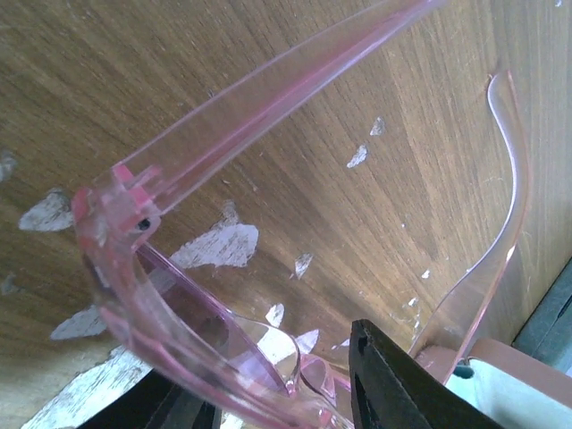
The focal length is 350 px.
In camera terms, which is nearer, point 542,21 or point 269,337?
point 269,337

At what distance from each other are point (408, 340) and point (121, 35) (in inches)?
7.09

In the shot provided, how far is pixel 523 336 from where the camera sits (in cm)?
30.3

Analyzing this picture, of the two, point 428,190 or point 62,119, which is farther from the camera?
point 428,190

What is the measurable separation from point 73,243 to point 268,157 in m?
0.049

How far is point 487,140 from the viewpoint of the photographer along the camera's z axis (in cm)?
15.5

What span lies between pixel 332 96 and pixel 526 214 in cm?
18.4

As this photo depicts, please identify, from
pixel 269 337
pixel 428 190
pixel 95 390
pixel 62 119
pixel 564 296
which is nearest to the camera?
pixel 62 119

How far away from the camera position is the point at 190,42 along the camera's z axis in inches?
2.80

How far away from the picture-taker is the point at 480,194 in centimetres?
16.9

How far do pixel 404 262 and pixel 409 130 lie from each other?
0.190 ft

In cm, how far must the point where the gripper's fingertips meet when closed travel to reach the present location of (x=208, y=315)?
2.3

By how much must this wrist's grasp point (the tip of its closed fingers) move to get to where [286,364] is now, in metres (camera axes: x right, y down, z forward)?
(0.000, 0.018, 0.031)

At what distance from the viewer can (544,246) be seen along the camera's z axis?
260 mm

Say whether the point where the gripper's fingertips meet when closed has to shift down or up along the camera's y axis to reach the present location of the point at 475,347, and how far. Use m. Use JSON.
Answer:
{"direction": "down", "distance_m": 0.038}

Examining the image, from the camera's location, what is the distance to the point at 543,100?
17.2 centimetres

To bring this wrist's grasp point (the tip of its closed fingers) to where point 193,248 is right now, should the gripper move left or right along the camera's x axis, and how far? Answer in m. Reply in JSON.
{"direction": "left", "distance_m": 0.024}

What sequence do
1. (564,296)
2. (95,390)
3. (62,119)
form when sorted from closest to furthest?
(62,119)
(95,390)
(564,296)

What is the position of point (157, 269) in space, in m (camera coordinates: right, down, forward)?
(-0.031, 0.012, 0.084)

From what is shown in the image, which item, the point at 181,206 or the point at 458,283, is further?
the point at 458,283

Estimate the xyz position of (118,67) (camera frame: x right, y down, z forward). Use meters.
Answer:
(-0.031, -0.028, 0.066)

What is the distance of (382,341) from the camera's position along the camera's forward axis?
7.8 cm

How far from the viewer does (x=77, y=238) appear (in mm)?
72

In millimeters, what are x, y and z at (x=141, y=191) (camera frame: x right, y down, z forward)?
(-31, -6, 75)

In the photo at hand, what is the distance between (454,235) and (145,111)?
0.494ft

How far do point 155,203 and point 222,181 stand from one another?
1.7cm

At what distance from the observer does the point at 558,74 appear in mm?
171
